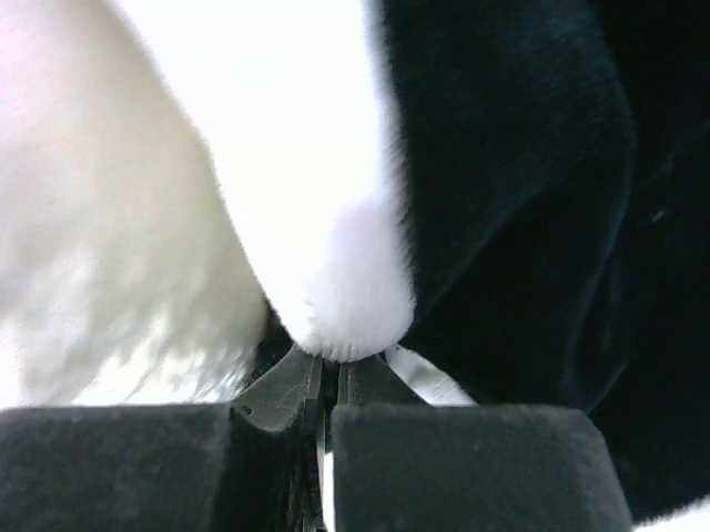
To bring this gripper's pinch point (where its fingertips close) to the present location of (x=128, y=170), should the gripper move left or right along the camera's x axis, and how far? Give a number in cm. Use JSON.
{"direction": "left", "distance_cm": 4.7}

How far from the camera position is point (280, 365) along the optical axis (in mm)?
99

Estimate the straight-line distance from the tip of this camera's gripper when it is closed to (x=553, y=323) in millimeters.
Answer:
67

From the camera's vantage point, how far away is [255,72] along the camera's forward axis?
3.34 inches

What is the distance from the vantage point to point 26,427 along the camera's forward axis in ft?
0.107

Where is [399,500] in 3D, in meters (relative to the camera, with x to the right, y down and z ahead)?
(0.003, 0.016, 0.029)

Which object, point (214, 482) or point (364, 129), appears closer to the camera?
point (214, 482)

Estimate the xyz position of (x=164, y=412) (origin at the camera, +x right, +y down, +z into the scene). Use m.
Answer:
(-0.015, 0.011, 0.033)

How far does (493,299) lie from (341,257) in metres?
0.049

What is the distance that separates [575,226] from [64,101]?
123 mm

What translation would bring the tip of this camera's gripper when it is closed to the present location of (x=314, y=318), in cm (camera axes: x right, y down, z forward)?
(-0.5, -0.7, -4.2)

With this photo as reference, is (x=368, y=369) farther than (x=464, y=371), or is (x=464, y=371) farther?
(x=464, y=371)

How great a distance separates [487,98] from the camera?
0.327ft

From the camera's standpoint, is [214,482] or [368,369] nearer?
[214,482]

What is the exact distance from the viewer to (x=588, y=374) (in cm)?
12.9

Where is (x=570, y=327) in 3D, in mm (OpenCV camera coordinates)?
(60, 16, 121)

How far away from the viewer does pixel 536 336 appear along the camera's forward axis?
12.3 centimetres

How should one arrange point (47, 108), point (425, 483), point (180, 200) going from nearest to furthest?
point (425, 483) → point (47, 108) → point (180, 200)

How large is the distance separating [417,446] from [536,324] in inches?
4.02

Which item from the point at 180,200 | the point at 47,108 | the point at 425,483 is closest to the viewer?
the point at 425,483

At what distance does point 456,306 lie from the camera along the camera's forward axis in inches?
4.89

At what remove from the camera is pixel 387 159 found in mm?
95

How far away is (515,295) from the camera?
122 mm

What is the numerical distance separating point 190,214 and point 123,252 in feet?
0.059

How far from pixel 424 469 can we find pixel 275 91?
78 mm
